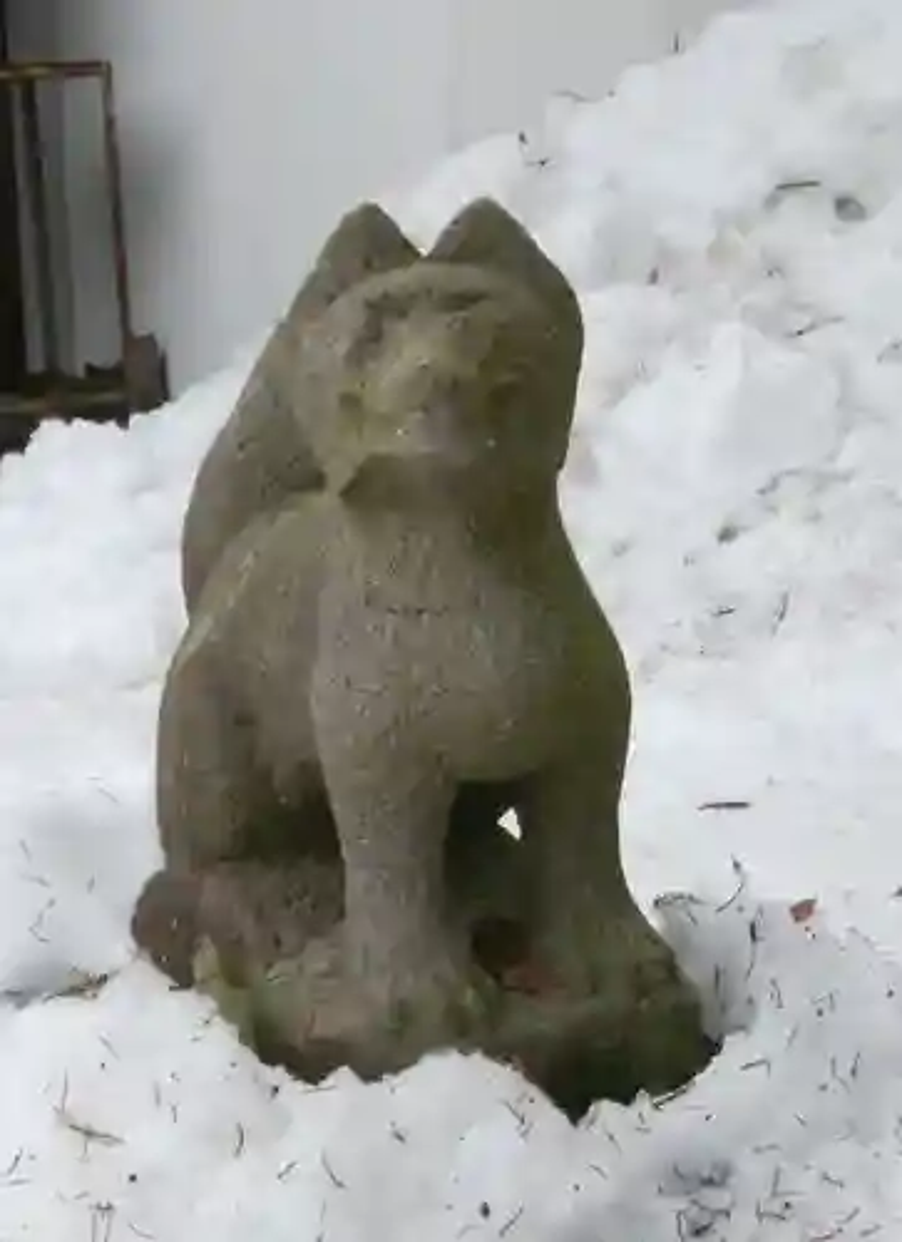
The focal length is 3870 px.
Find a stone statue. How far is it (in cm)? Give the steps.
Pixel: (411, 694)
Edges: (373, 209), (426, 1051)
Apparent span = √((426 - 373)² + (1051 - 209)²) = 844 px
Real span ≈ 49.5 cm
Depth = focal length × real span / apparent span = 3870 × 49.5 / 844 = 227.0 cm
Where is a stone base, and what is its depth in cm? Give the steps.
Pixel: (331, 1022)
Edges: (132, 922), (709, 1051)
Apparent span = √((709 - 132)² + (1051 - 922)²) = 591 px
Real span ≈ 35.3 cm
Depth = focal length × real span / apparent span = 3870 × 35.3 / 591 = 231.2 cm
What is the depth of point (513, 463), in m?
2.221
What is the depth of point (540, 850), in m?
2.302
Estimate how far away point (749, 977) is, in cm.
238.2
